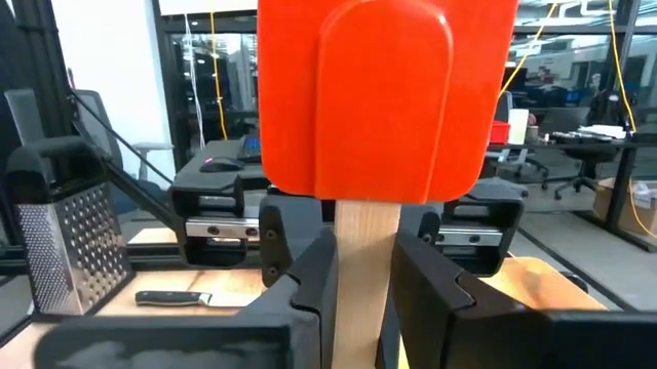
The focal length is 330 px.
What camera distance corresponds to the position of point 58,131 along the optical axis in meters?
0.491

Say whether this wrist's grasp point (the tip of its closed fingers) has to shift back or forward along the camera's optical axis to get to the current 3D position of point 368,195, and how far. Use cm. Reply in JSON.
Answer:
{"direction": "back", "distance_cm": 2.0}

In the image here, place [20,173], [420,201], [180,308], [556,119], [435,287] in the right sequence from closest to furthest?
1. [435,287]
2. [420,201]
3. [20,173]
4. [180,308]
5. [556,119]

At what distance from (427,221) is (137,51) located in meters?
3.504

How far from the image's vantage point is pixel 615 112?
289.5 cm

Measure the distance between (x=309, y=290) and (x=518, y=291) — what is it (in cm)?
55.2

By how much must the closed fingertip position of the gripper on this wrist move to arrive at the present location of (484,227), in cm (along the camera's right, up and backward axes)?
(7.1, -0.4, -7.3)

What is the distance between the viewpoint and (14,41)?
461 millimetres

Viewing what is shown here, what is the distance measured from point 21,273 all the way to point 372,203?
2.518 feet

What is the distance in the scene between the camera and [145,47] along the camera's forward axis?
2.943 m

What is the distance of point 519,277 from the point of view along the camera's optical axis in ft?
1.701

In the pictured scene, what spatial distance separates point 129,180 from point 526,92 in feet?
12.583

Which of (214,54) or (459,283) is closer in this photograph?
(459,283)

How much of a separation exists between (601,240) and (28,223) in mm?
3378

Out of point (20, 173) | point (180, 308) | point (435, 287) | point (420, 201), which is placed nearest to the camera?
point (435, 287)

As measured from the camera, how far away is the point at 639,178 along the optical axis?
303.2 cm

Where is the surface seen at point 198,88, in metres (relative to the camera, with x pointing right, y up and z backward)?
(-1.346, 0.952, -3.256)

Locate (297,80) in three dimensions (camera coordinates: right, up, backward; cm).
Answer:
(-0.9, 2.5, -7.8)

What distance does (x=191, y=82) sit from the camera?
10.597ft

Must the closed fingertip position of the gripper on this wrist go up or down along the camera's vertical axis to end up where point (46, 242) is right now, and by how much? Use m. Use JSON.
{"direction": "down", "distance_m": 0.056}

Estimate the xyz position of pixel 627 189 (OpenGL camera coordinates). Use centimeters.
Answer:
(236.7, -3.1, -266.5)

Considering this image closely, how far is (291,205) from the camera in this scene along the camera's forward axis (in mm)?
156

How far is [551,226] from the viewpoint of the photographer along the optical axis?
2.922 metres

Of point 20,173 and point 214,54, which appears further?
point 214,54

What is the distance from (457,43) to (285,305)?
6.9 cm

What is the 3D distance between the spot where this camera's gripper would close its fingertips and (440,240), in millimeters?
88

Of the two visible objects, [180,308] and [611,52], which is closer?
[180,308]
